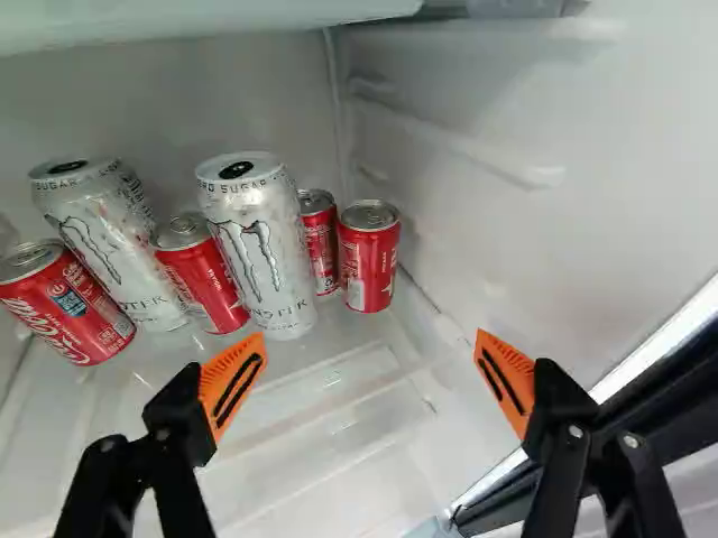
What is the depth value of the fridge?
Options: 26 centimeters | 14 centimeters
Answer: 14 centimeters
how wide would u say the red can at column 370, row 224 is
Options: 5 centimeters | 3 centimeters
Answer: 5 centimeters
Estimate which is larger: the silver can at column 248, row 193 or the red can at column 370, row 224.
Options: the red can | the silver can
Answer: the silver can
Find the true width of the silver can at column 248, row 193.
Options: 6 centimeters | 10 centimeters
Answer: 6 centimeters
What distance is the silver can at column 248, row 193 from the camera at?
Options: 17 centimeters | 10 centimeters
Answer: 17 centimeters
Distance of the red can at column 370, row 224 from the lens?
Options: 13 centimeters | 23 centimeters | 69 centimeters | 40 centimeters
Answer: 23 centimeters
